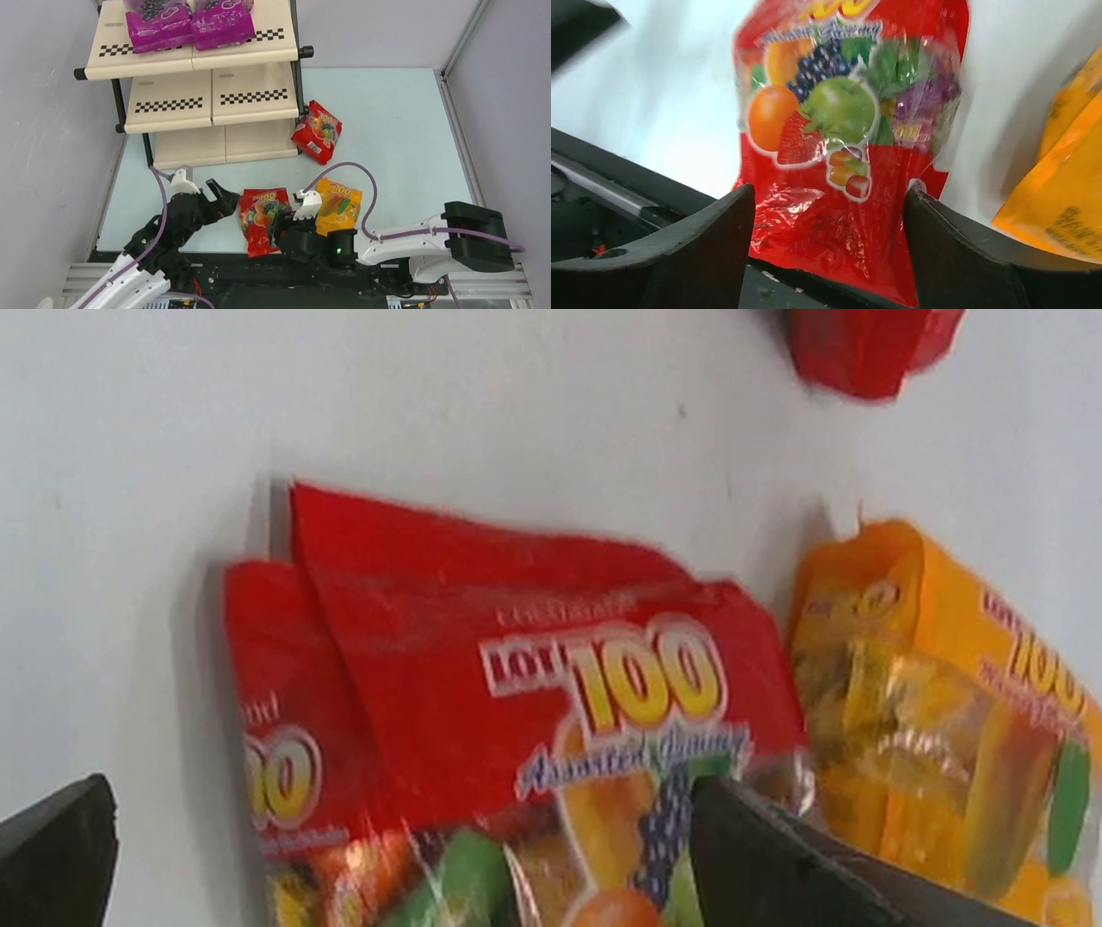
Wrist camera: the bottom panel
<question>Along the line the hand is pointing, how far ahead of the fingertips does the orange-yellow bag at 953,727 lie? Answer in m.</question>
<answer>around 0.118 m</answer>
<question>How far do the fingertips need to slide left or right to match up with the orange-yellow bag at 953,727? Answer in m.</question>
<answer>right by 0.185 m</answer>
